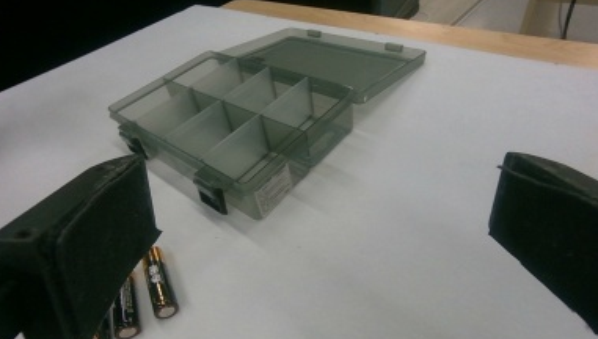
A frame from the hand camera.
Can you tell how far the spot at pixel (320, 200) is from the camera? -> Estimated at 25.4 cm.
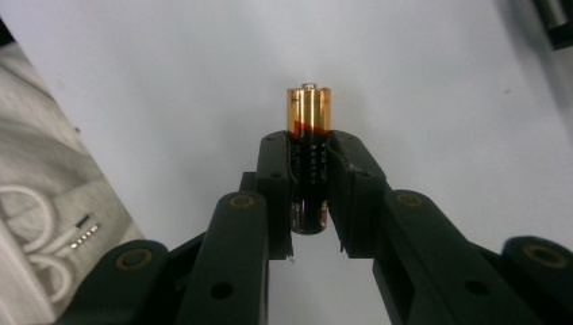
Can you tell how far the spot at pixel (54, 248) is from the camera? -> Estimated at 18.5 cm.
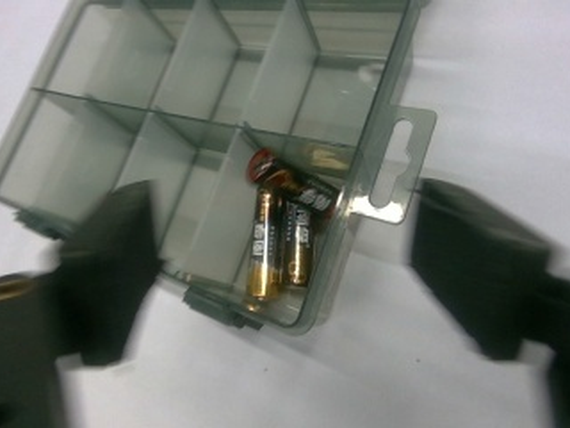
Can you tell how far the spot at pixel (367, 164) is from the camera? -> Estimated at 13.5 cm.
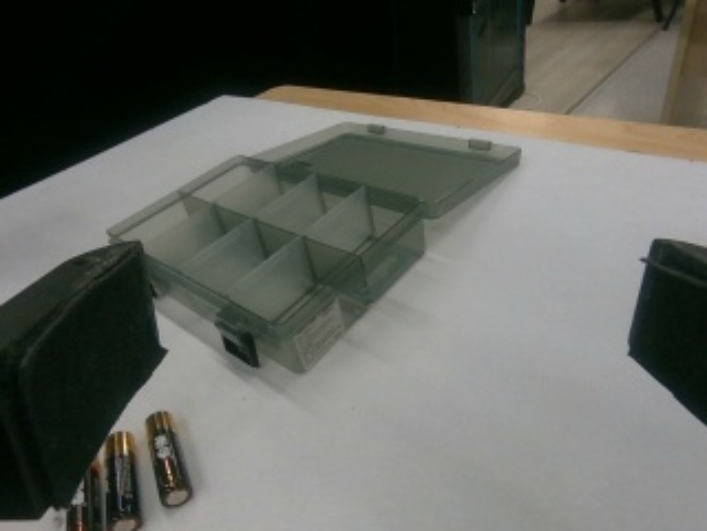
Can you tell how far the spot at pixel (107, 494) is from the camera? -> Estimated at 21.7 cm.
